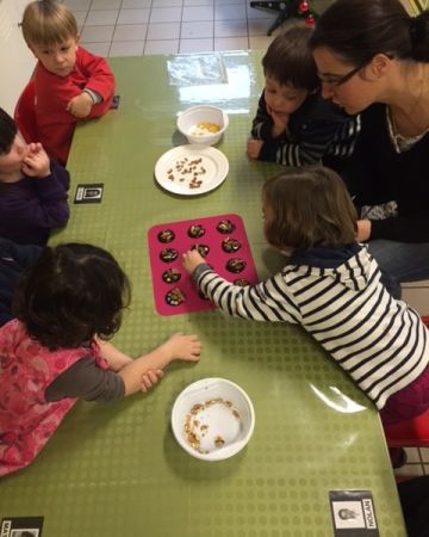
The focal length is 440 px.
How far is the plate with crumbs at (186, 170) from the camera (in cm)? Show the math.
Edges: (153, 170), (229, 170)
True size ≈ 29.2 cm
Apparent size = 229 − 153 = 76 px
Depth = focal length × true size / apparent size = 440 × 29.2 / 76 = 169.1 cm
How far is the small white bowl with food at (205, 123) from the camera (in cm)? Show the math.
Edges: (176, 124), (228, 124)
True size ≈ 22.1 cm
Apparent size = 228 − 176 = 52 px
Depth = focal length × true size / apparent size = 440 × 22.1 / 52 = 187.0 cm
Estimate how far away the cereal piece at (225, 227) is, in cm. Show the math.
Edges: (216, 227), (235, 227)
True size ≈ 6.6 cm
Apparent size = 235 − 216 = 19 px
Depth = focal length × true size / apparent size = 440 × 6.6 / 19 = 152.8 cm
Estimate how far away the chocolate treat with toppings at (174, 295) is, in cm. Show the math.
Edges: (164, 298), (185, 298)
True size ≈ 6.1 cm
Apparent size = 185 − 164 = 21 px
Depth = focal length × true size / apparent size = 440 × 6.1 / 21 = 127.8 cm
